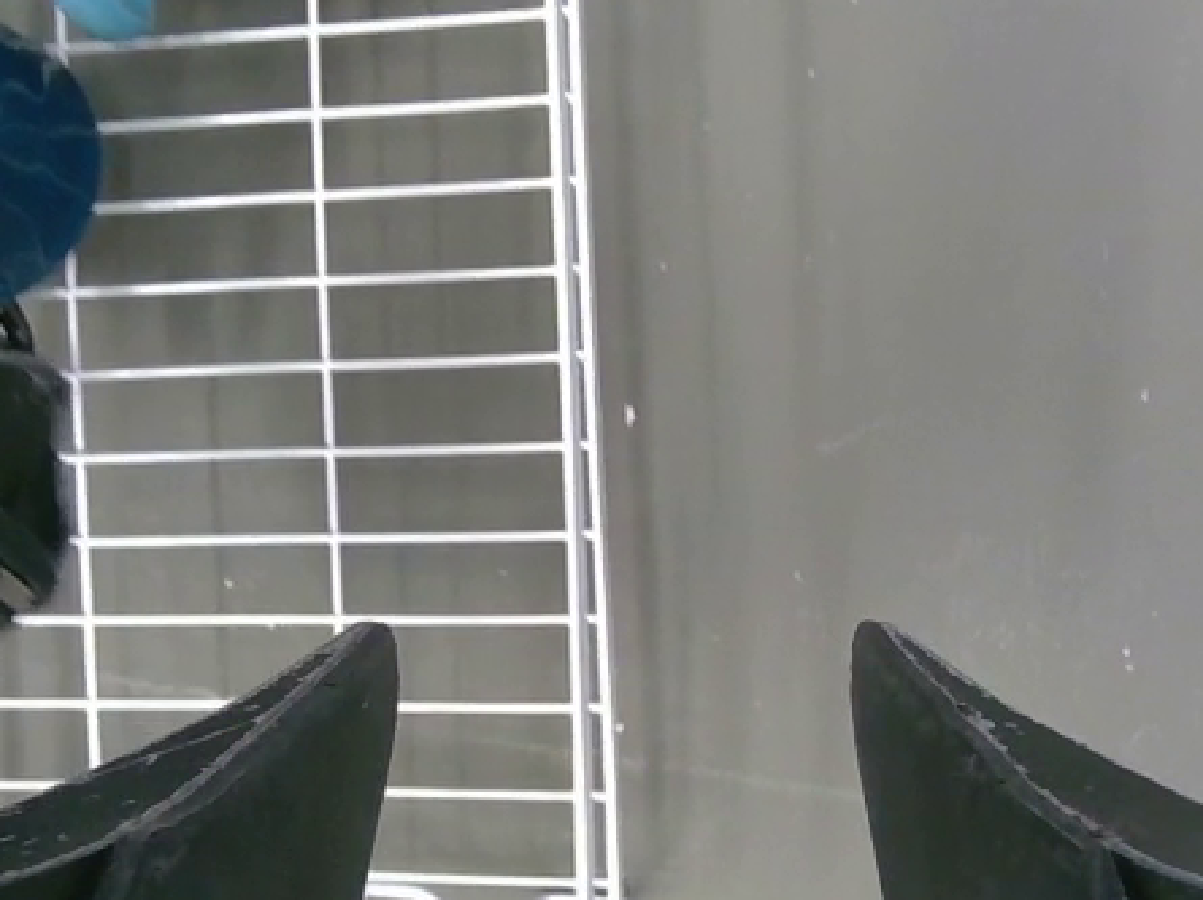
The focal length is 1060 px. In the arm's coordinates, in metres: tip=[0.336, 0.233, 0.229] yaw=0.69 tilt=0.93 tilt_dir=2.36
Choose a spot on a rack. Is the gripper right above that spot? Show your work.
Rack: pixel (582, 387)
Going straight down, the gripper lands at: (707, 590)
Error right in the picture: about -0.043 m
Error up in the picture: about 0.068 m
Picture right, in the arm's axes = (cos(yaw), sin(yaw)) = (cos(0.69), sin(0.69)) = (0.771, 0.637)
Picture up, in the arm's axes = (-sin(yaw), cos(yaw)) = (-0.637, 0.771)
Move = error right * picture right + error up * picture up = -0.043 * (0.771, 0.637) + 0.068 * (-0.637, 0.771) = (-0.076, 0.025) m
Goal = tip + move = (0.336, 0.233) + (-0.076, 0.025) = (0.260, 0.258) m
Length of the move = sqrt((-0.076)^2 + 0.025^2) = 0.080 m
Lined up (within 0.02 m)? 0.080 >= 0.02, so no
